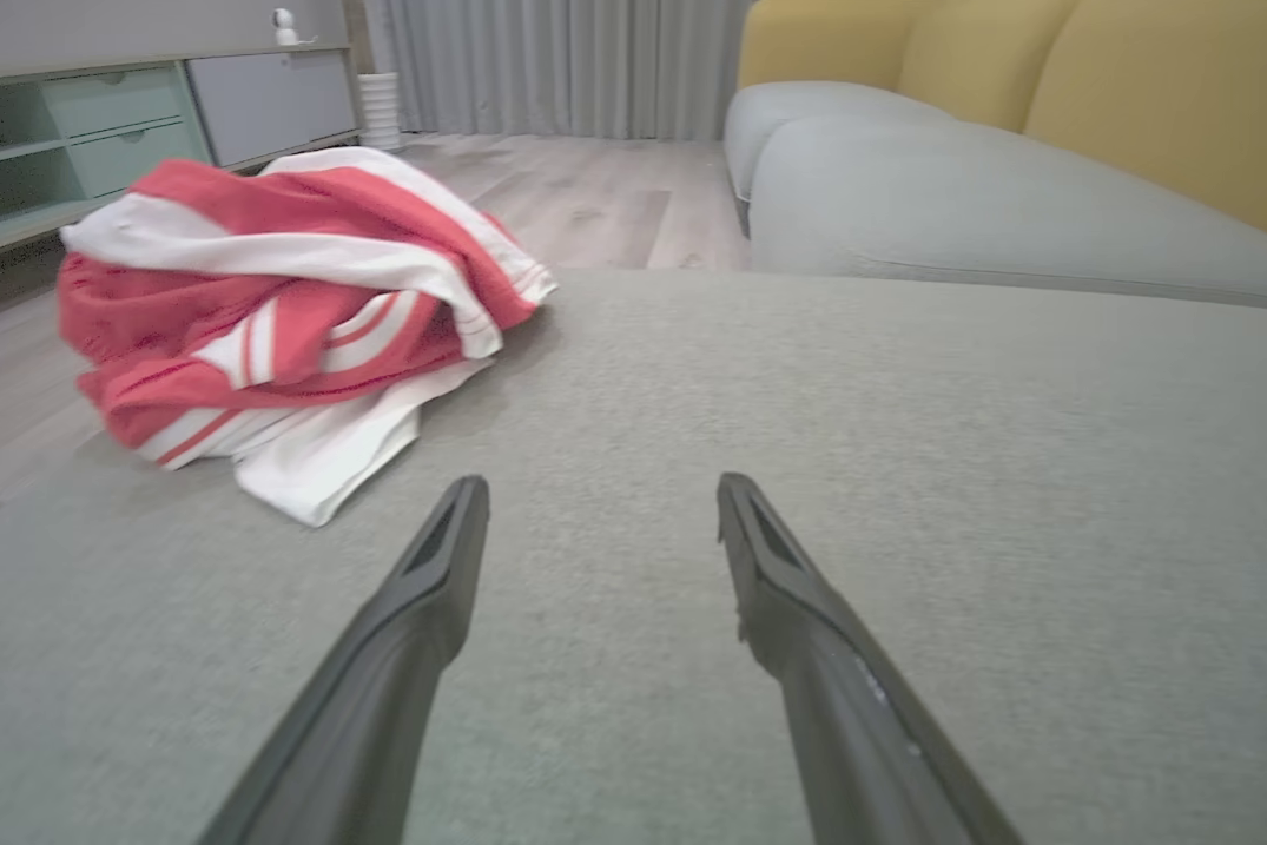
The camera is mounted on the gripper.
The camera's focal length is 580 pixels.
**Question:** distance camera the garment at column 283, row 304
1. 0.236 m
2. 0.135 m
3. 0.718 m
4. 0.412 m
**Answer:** 1

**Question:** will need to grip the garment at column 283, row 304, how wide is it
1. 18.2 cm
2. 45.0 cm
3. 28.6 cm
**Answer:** 1

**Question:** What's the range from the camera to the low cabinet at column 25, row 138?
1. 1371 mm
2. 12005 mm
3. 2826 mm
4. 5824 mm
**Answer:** 1

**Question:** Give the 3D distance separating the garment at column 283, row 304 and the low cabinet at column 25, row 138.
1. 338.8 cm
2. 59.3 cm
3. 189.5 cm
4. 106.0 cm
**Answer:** 3

